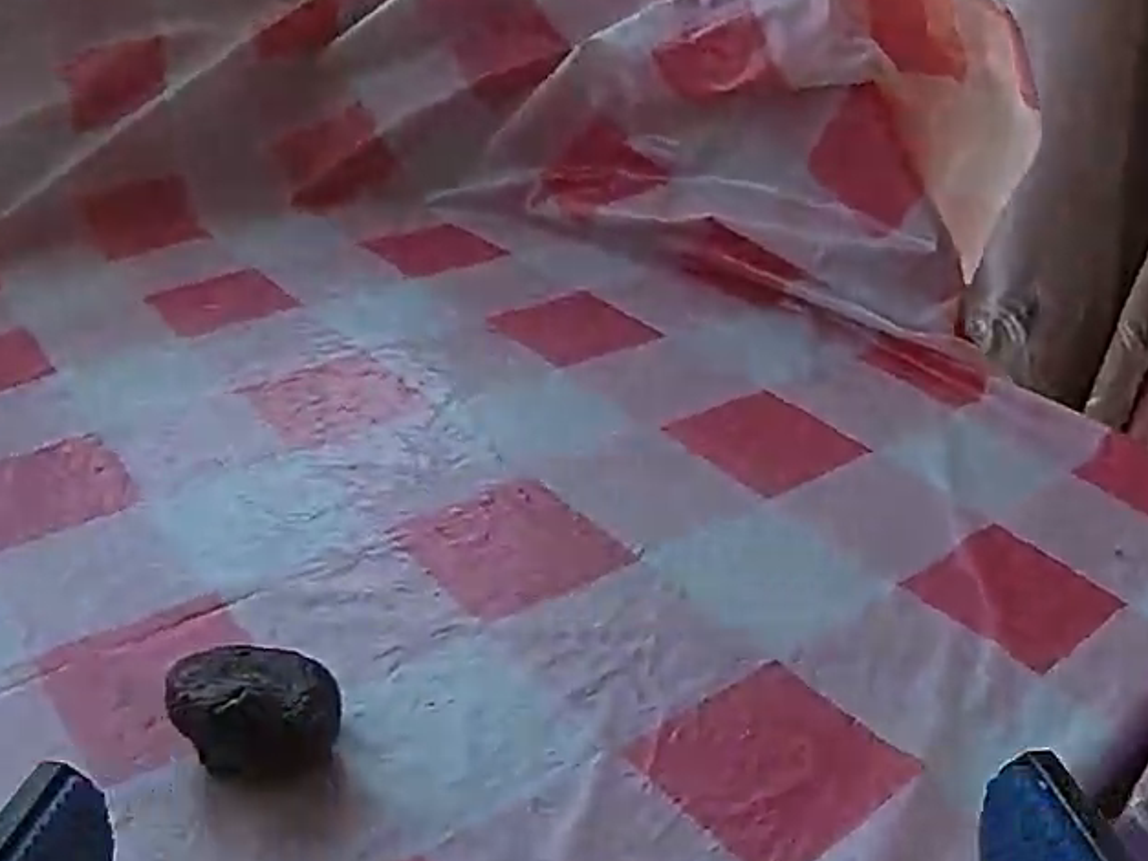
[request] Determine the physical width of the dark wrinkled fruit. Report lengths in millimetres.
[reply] about 41 mm
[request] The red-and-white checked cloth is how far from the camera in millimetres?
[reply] about 331 mm
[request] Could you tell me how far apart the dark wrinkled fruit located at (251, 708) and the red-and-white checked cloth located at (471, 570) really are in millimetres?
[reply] about 102 mm
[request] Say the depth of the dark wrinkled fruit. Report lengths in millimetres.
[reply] about 241 mm
